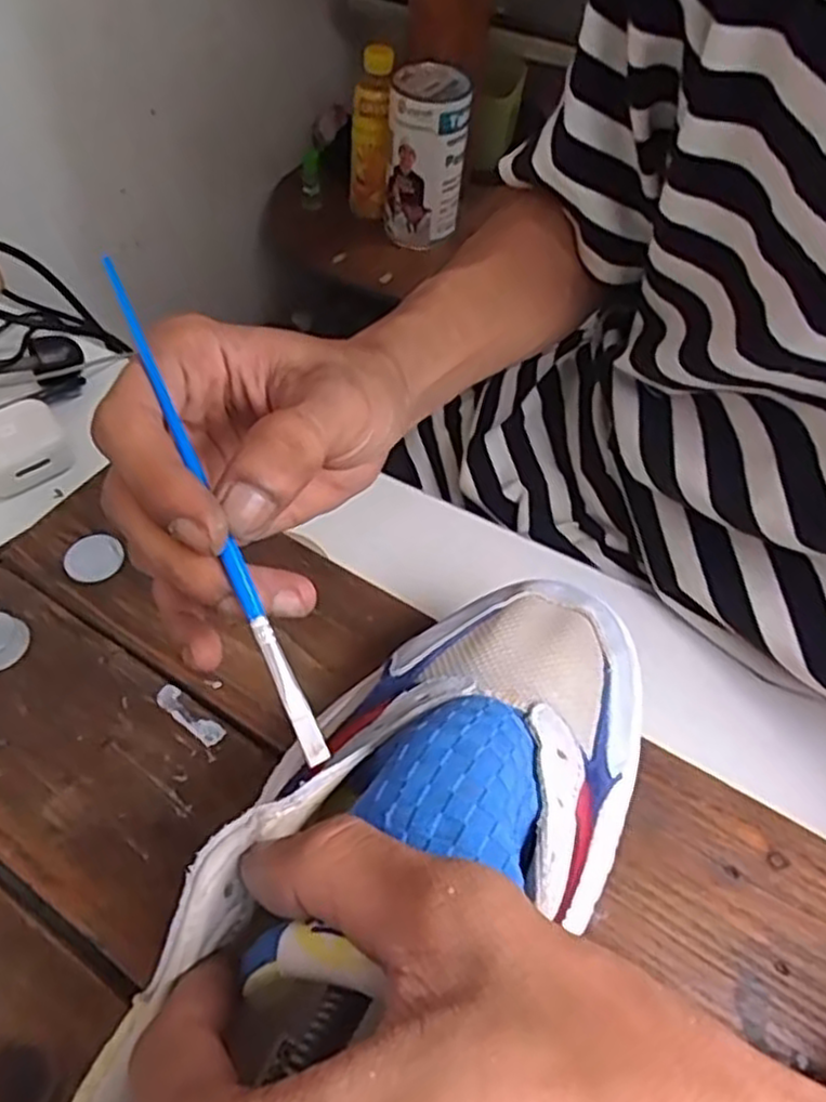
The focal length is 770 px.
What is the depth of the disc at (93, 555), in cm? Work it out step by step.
Edge pixels: (62, 559), (125, 558)
Actual size ≈ 2.9 cm
Size in pixels = √((125 − 62)² + (559 − 558)²) = 63 px
Depth = focal length × actual size ÷ size in pixels = 770 × 2.9 ÷ 63 = 35.4 cm
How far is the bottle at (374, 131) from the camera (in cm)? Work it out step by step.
Edge pixels: (376, 42), (367, 219)
Actual size ≈ 20.1 cm
Size in pixels = √((376 − 367)² + (219 − 42)²) = 177 px
Depth = focal length × actual size ÷ size in pixels = 770 × 20.1 ÷ 177 = 87.4 cm
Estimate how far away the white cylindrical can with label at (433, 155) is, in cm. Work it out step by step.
Edge pixels: (434, 61), (416, 250)
Actual size ≈ 21.1 cm
Size in pixels = √((434 − 416)² + (250 − 61)²) = 190 px
Depth = focal length × actual size ÷ size in pixels = 770 × 21.1 ÷ 190 = 85.5 cm
